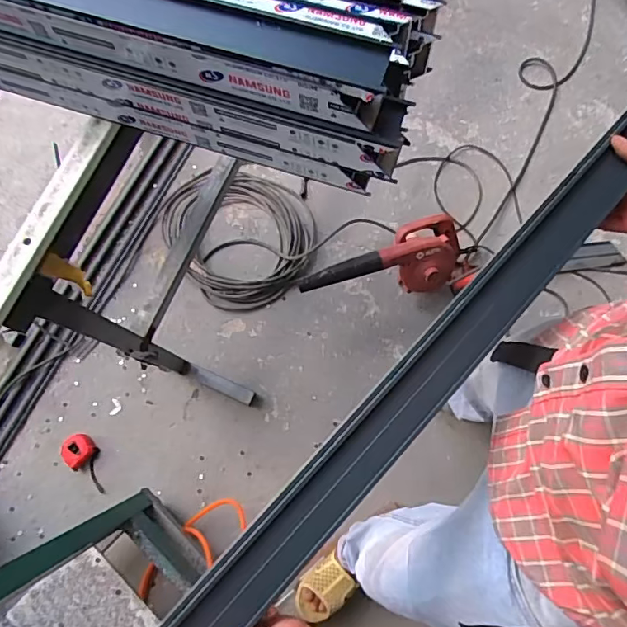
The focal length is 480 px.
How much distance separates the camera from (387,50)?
1.491 feet

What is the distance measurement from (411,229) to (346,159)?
76.8cm

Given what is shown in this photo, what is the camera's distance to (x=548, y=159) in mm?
1437

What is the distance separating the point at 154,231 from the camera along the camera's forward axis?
136.4cm

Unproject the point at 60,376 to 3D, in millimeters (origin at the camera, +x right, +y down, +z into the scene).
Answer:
(-666, 166, 1274)

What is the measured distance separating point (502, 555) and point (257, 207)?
110.8 cm

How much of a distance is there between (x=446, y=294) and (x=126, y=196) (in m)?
0.911

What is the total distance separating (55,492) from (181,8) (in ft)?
3.854

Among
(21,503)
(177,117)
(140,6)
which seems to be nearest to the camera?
(140,6)

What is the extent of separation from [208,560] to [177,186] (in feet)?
3.212

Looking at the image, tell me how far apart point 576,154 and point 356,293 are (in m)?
0.791

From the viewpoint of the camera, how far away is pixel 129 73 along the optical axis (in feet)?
1.686

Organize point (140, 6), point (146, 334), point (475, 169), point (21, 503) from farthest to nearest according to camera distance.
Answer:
point (475, 169), point (21, 503), point (146, 334), point (140, 6)

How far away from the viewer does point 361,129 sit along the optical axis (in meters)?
0.481

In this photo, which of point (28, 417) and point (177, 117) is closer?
point (177, 117)

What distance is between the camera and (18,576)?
0.672 metres

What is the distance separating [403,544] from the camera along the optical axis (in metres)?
0.688

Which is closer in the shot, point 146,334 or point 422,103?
point 146,334

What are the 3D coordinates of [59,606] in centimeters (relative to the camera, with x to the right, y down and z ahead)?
(-50.2, 58.1, 95.8)

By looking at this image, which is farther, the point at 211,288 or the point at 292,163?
the point at 211,288

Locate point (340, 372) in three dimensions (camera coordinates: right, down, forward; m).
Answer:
(0.073, 0.161, 1.319)

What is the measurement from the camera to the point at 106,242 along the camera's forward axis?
132.5 cm

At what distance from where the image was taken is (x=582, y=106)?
1.458 meters
